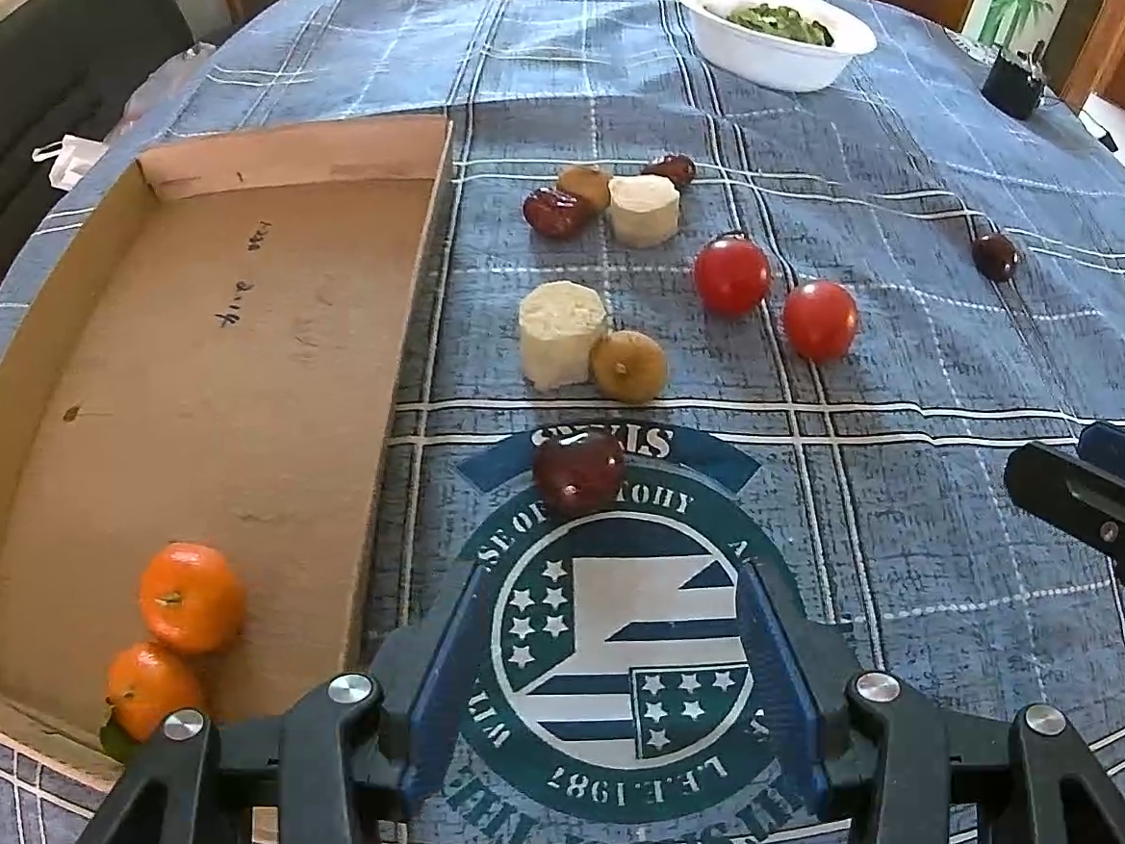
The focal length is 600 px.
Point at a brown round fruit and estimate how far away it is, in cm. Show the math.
Location: (628, 365)
Endpoints: (591, 367), (667, 367)
Apparent size = 667 − 591 = 76 px
True size ≈ 2.7 cm
Distance = focal length × true size / apparent size = 600 × 2.7 / 76 = 21.3 cm
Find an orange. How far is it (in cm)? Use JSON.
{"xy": [190, 586], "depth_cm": 14.0}
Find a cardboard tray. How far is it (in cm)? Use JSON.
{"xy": [195, 377], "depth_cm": 20.7}
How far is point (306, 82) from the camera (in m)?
0.346
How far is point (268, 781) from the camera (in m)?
0.062
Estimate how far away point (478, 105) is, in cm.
31.3
